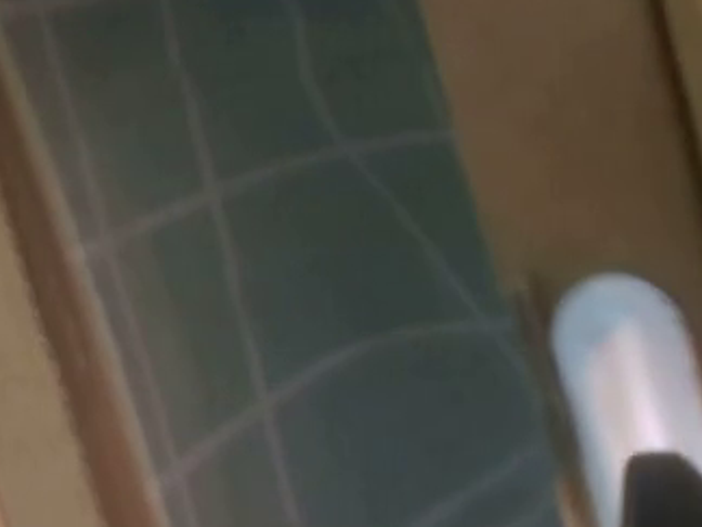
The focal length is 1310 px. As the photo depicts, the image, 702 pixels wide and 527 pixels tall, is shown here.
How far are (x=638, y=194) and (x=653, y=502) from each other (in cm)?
5.9

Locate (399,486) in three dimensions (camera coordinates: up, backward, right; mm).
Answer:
(-31, -179, 7)

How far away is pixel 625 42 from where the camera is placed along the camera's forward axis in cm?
14.6

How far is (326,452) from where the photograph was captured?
0.185m

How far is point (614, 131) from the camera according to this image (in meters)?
0.149

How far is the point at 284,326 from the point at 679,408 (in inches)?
2.37

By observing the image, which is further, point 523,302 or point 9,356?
point 9,356

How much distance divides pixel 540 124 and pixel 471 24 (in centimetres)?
1.5

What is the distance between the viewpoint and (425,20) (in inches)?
6.33

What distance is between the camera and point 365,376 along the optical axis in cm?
17.9

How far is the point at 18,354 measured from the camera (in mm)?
209

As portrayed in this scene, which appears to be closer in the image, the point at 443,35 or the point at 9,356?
the point at 443,35

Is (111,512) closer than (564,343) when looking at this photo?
No

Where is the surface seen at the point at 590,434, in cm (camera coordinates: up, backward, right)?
(-2.0, -15.3, 2.8)

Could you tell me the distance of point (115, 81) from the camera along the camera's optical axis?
19.1 centimetres

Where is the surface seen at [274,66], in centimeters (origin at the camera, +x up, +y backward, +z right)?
(2.7, -17.8, -1.0)

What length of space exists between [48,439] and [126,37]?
2.55 inches

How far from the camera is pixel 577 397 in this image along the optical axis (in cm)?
15.3

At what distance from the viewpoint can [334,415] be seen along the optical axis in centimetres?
18.3

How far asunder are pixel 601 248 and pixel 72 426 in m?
0.094

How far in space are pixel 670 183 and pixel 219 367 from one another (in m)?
0.075
